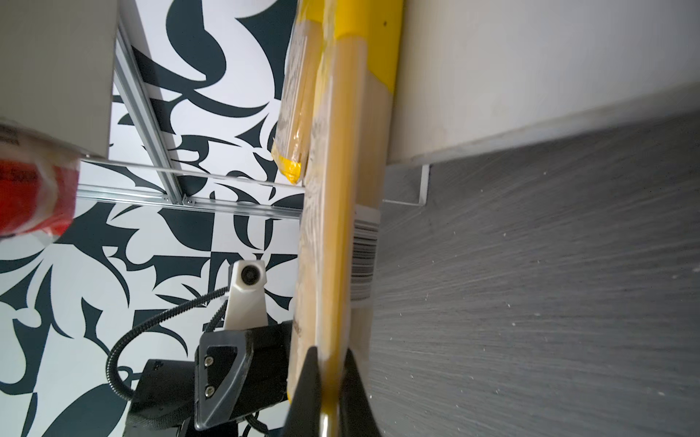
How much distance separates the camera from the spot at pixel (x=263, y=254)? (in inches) 34.4 in.
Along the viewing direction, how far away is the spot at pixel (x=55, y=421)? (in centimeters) 56.5 cm.
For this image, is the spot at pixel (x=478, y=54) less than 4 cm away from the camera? Nope.
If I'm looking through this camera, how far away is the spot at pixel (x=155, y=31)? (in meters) 0.356 m.
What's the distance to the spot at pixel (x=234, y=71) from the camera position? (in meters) 0.422 m.
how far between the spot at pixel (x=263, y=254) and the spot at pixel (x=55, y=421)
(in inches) 23.4 in.
